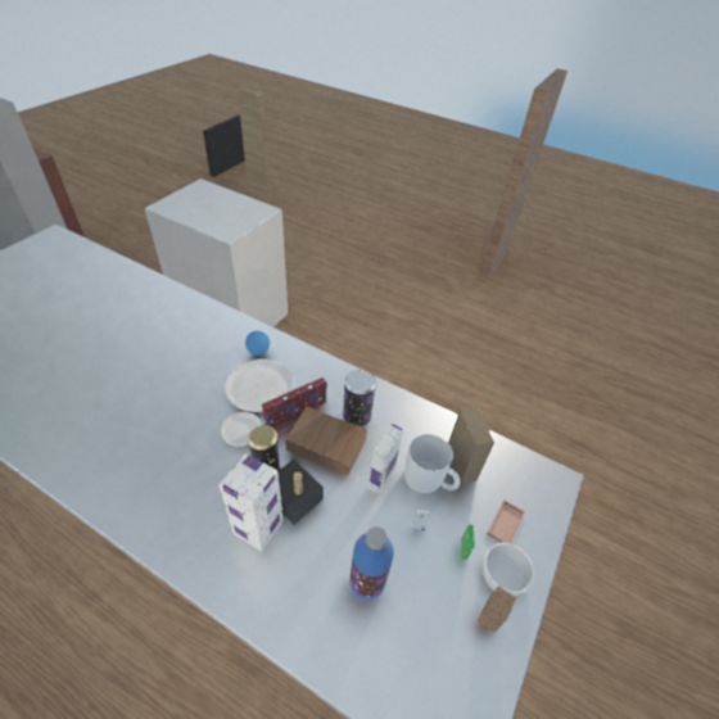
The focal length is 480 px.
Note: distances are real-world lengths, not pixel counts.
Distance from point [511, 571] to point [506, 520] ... 0.10 m
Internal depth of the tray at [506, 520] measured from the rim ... 0.01 m
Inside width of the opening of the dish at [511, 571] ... 0.08 m
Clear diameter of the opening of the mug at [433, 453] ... 0.08 m
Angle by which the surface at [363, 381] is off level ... 0°
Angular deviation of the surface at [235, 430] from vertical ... 90°
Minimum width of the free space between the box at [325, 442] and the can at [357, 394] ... 0.02 m
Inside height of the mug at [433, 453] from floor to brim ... 0.09 m
